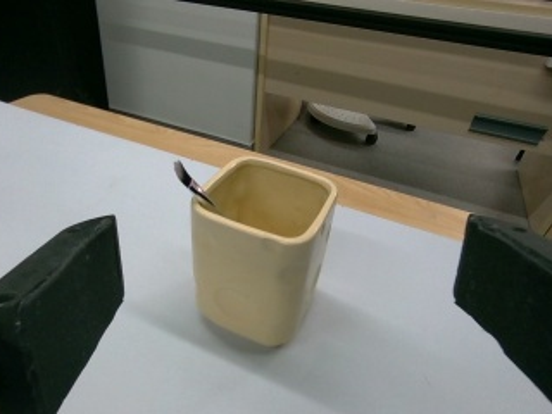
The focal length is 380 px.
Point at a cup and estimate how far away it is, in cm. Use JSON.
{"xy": [257, 237], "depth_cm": 21.0}
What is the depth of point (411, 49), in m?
1.216
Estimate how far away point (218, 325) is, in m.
0.287
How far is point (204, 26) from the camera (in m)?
1.477
